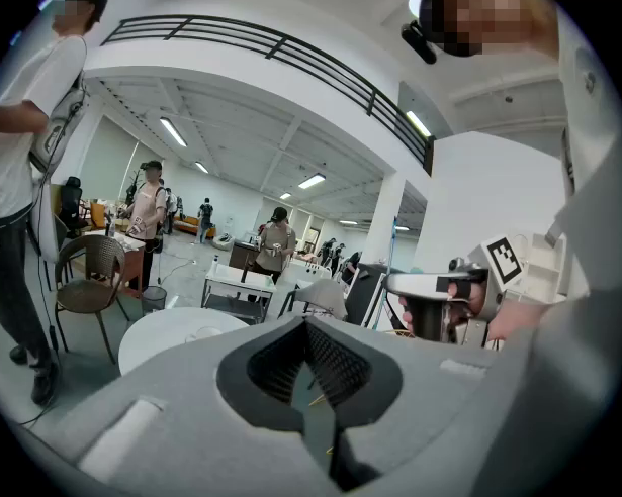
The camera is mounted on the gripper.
### How far does the point at <217, 152> sit from the point at <265, 163>? (Unit: m) Number only.
1.52

### What's the 3D distance the point at <262, 193> to the point at <230, 178>? (Unit: m) Number only.
1.33

### With the point at <362, 301> as zero, what's the depth of the point at <230, 178>? (Unit: m) Number only.
3.45

### Give the depth of the point at <309, 150> relative to the camera. (Unit: m) Number only.
2.49

### The point at <362, 301> is how far from the point at <311, 148>? (Unit: m) Number only.
2.57

### Looking at this photo, what's the depth of the point at <217, 152>? (Unit: m) Number only.
3.43

### Need the closer of the point at <265, 163> and the point at <311, 148> to the camera.
point at <311, 148>

### Does the gap between the lens and the point at <262, 193> exceed 2.3 m? True or false?
true

